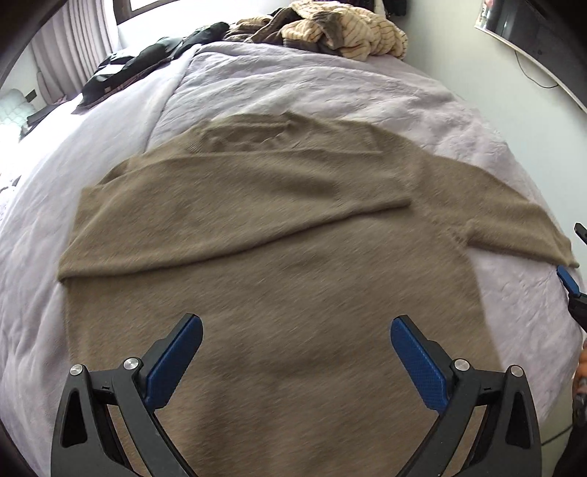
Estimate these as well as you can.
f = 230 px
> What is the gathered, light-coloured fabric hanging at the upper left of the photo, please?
A curtain
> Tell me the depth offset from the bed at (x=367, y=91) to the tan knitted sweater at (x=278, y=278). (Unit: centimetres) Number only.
-13.6
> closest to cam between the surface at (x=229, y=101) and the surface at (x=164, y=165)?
surface at (x=164, y=165)
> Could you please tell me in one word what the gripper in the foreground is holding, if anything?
Nothing
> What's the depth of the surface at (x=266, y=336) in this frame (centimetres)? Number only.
15.4
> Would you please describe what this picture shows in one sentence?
A brown long-sleeved top lies on a bed with a pale purple-grey cover, one sleeve folded across it and the other stretched out to the right, with two blue-padded black gripper fingers in the foreground and more fabric items at the far end.
